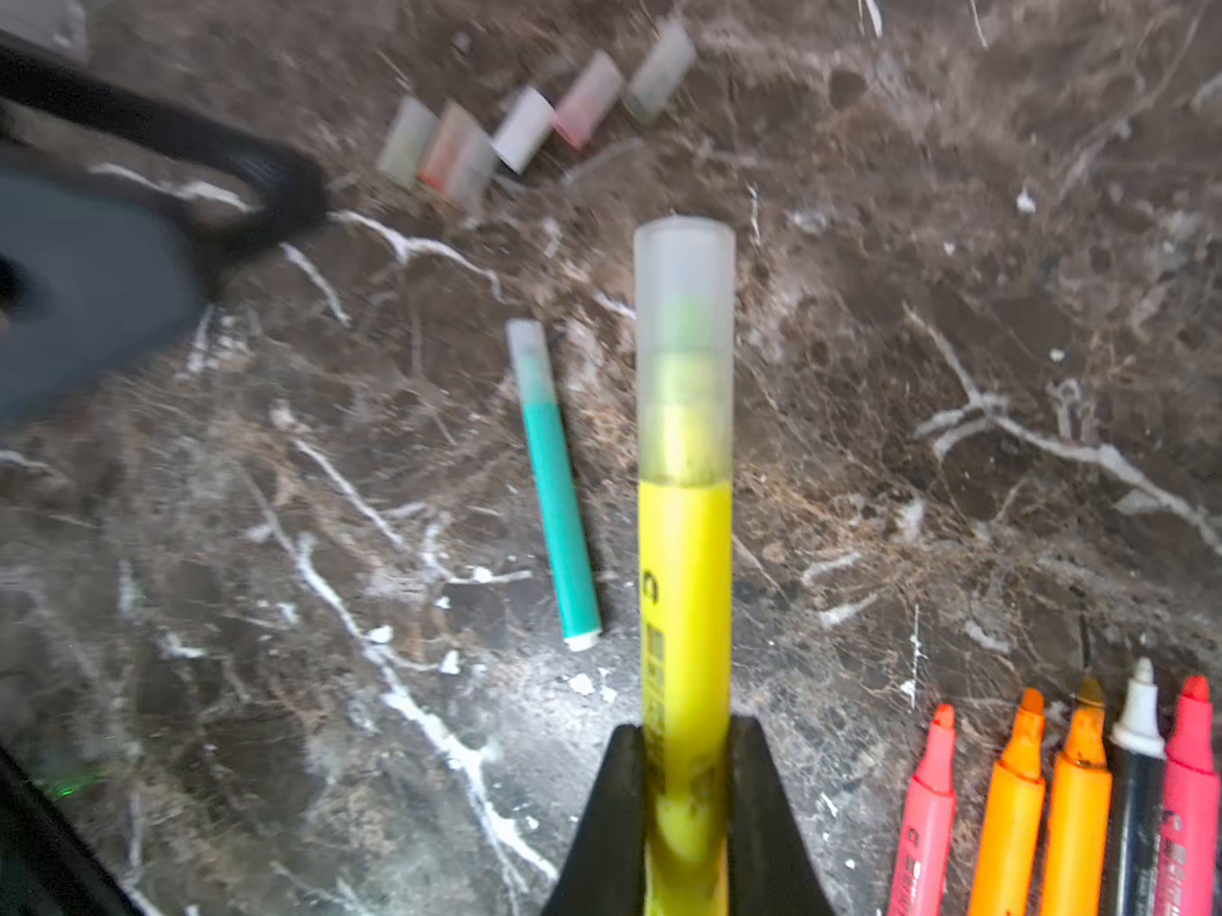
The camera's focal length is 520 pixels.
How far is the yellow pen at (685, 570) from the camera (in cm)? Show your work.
Real span: about 1.4 cm
Edges: (639, 570), (731, 570)
Span in the image = 731 - 639 = 92 px
Distance from the camera = focal length * real span / span in the image = 520 * 1.4 / 92 = 7.9 cm
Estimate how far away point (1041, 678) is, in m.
0.184
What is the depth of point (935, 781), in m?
0.179
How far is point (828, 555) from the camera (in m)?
0.203
